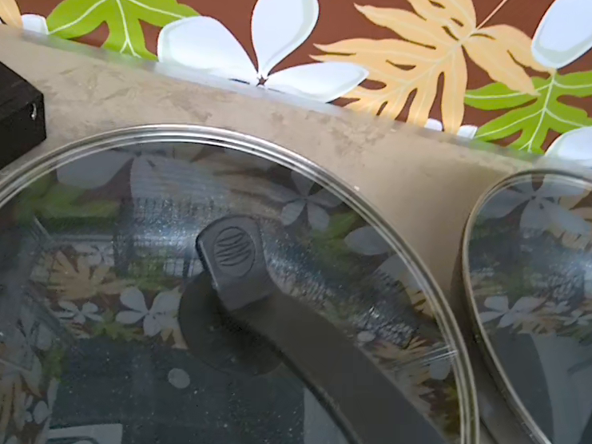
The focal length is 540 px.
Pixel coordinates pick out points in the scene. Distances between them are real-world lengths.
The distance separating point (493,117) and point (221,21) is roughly 0.35 m.
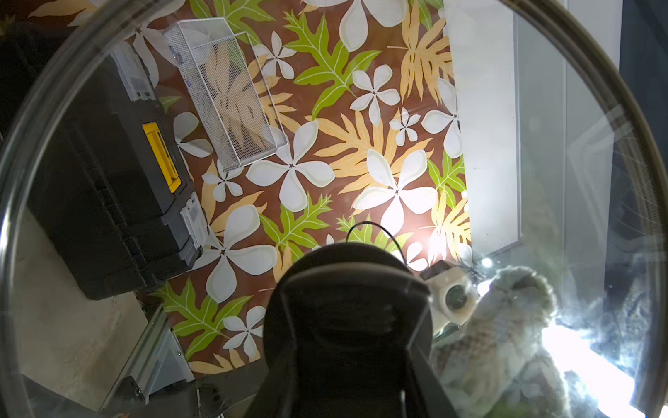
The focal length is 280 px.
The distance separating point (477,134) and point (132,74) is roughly 0.87 m.
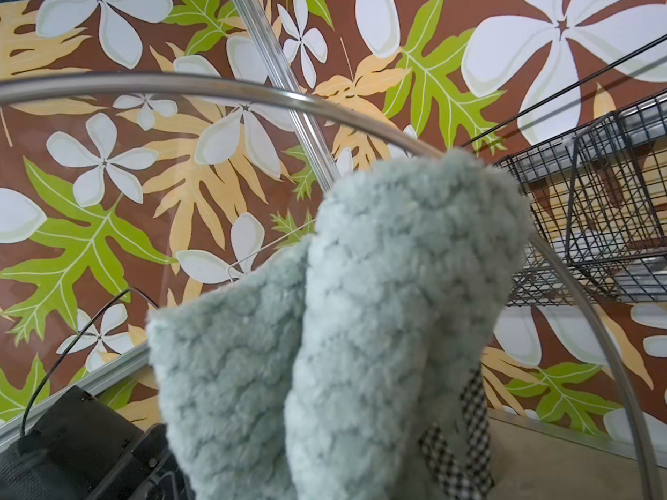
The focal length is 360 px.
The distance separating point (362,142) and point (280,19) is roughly 0.27 m.
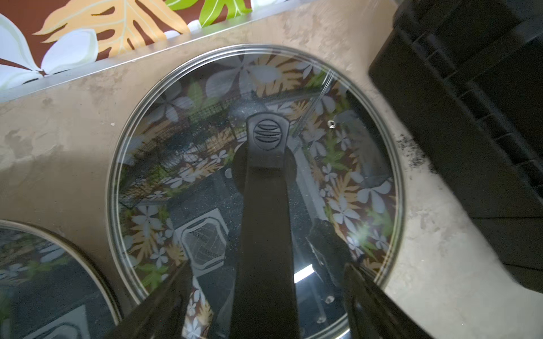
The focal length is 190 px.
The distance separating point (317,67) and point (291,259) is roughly 0.22 m.
